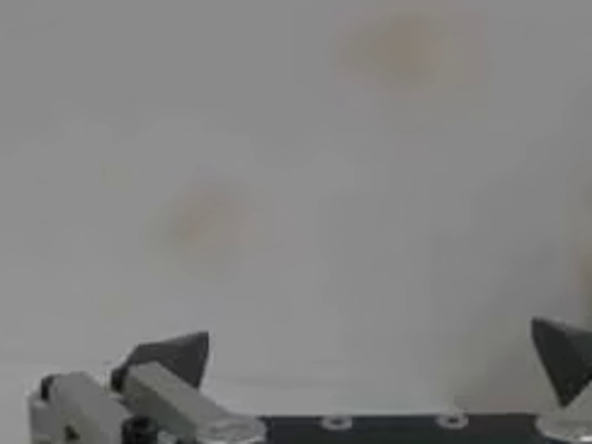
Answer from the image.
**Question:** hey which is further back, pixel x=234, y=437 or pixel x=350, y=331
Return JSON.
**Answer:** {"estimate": "pixel x=350, y=331"}

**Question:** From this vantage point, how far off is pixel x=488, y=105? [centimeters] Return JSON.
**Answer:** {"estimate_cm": 71.7}

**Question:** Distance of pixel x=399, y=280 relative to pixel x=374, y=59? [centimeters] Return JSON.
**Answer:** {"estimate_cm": 20.4}

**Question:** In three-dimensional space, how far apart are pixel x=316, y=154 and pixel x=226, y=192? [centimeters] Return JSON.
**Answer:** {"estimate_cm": 8.7}

